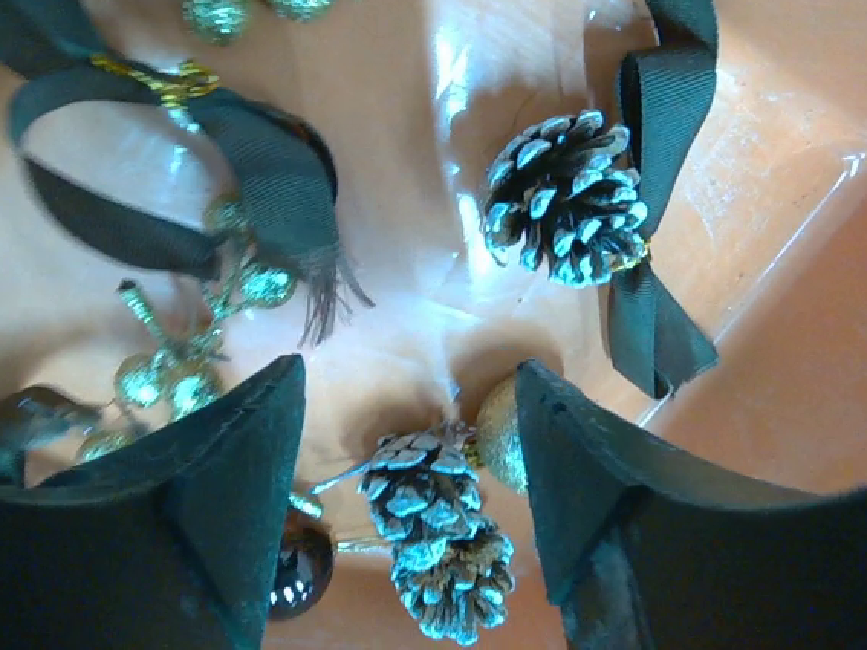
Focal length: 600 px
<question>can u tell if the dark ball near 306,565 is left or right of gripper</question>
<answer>left</answer>
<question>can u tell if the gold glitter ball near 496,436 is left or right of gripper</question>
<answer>right</answer>
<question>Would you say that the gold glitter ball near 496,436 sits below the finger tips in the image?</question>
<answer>yes</answer>
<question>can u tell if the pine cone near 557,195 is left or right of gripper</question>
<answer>right</answer>
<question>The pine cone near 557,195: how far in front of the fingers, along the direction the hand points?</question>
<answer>0.8 in</answer>
